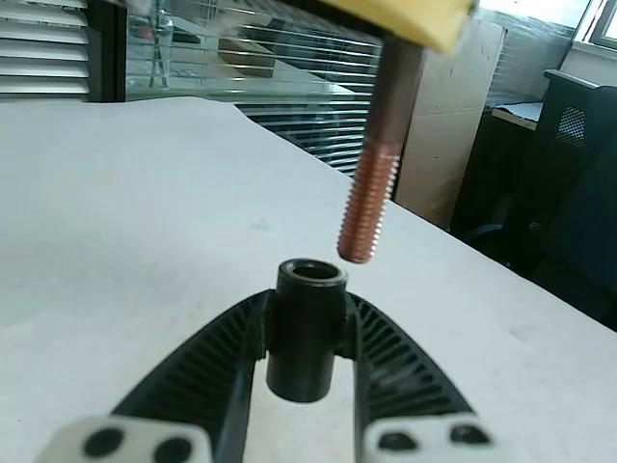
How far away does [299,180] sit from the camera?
1.750ft

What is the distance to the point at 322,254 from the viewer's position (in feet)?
1.330

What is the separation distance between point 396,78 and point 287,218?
0.355 meters

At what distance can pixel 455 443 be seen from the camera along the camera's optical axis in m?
0.074

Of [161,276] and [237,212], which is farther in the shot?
[237,212]

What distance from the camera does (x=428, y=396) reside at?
0.088m

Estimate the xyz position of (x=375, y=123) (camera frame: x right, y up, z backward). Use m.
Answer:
(0.013, 0.025, -0.099)

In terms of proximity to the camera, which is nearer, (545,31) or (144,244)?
(144,244)

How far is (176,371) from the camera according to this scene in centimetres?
9.3

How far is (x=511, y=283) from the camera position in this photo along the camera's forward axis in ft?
1.461

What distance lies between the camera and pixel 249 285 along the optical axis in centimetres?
34.1

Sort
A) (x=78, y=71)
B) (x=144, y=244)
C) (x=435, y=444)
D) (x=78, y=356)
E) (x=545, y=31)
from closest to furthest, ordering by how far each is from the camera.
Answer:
(x=435, y=444) < (x=78, y=356) < (x=144, y=244) < (x=78, y=71) < (x=545, y=31)

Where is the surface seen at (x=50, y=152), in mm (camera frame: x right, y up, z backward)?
(-276, 82, -451)

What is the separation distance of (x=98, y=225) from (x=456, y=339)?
305mm

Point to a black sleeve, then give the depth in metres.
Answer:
(307, 339), 0.123 metres

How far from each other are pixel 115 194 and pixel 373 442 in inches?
15.56

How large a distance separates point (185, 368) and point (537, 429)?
276 millimetres

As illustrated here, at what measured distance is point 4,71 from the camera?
2.036 ft
